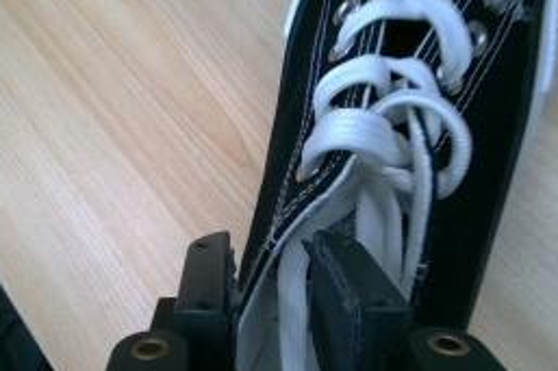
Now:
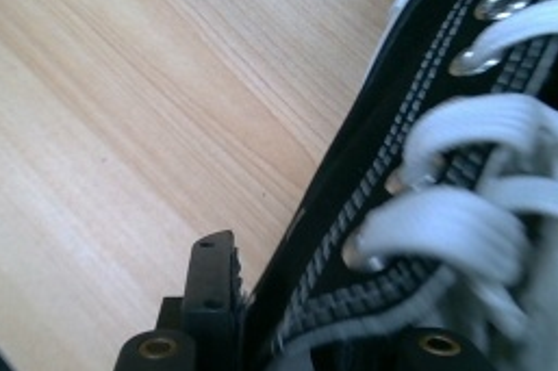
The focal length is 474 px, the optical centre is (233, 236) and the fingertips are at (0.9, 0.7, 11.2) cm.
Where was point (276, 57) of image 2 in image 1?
[224, 57]
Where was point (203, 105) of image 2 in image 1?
[165, 88]
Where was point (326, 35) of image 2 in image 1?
[262, 45]
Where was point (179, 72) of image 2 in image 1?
[151, 63]
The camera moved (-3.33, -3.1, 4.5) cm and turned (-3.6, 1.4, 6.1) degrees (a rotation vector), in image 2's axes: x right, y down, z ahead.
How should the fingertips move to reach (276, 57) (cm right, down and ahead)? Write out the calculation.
In image 1: (224, 57)
Lens distortion: small
Without the rotation = (224, 57) rotated by (3.6, -1.4, -6.1) degrees = (191, 25)
Disparity in x = 191 - 276 = -85 px
Pixels from centre = 191 - 233 = -42 px
Depth = (focal length * move right - pixels from centre * move ahead) / disparity = (474 * (-3.33) - (-42) * 4.5) / (-85) = (-1578.42 - (-189)) / (-85) = -1389.42 / (-85) = 16.3 cm
Right of the camera = (x - centre x) * depth / focal length = (276 - 233) * 16.3 / 474 = 1.5 cm
Down from the camera = (y - centre y) * depth / focal length = (57 - 236) * 16.3 / 474 = -6.2 cm
From the fingertips = (right, down, depth) - fingertips = (1.5, -6.2, 16.3) - (0.9, 0.7, 11.2) = (0.6, -6.9, 5.1) cm
Between the fingers? no
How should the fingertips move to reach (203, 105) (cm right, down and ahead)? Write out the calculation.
In image 1: (165, 88)
Lens distortion: small
Without the rotation = (165, 88) rotated by (3.6, -1.4, -6.1) degrees = (134, 63)
Disparity in x = 134 - 203 = -69 px
Pixels from centre = 134 - 233 = -99 px
Depth = (focal length * move right - pixels from centre * move ahead) / disparity = (474 * (-3.33) - (-99) * 4.5) / (-69) = (-1578.42 - (-445.5)) / (-69) = -1132.92 / (-69) = 16.4 cm
Right of the camera = (x - centre x) * depth / focal length = (203 - 233) * 16.4 / 474 = -1.0 cm
Down from the camera = (y - centre y) * depth / focal length = (105 - 236) * 16.4 / 474 = -4.5 cm
From the fingertips = (right, down, depth) - fingertips = (-1.0, -4.5, 16.4) - (0.9, 0.7, 11.2) = (-1.9, -5.2, 5.2) cm
Between the fingers? no
